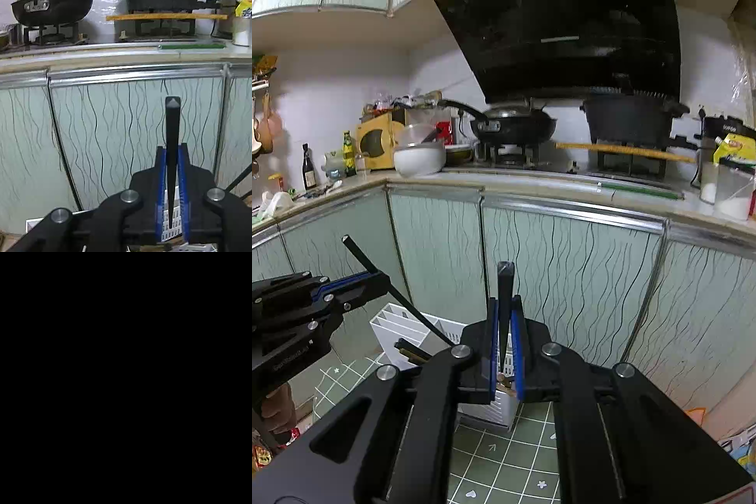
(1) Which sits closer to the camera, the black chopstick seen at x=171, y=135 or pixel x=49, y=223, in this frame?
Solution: pixel x=49, y=223
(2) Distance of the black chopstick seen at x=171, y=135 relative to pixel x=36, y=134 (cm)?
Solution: 55.0
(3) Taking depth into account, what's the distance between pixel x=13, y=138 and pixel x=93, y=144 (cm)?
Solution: 24.1
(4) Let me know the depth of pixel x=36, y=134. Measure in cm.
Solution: 58.1
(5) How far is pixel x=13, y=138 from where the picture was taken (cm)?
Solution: 58.6
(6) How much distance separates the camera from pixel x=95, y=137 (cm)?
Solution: 59.0
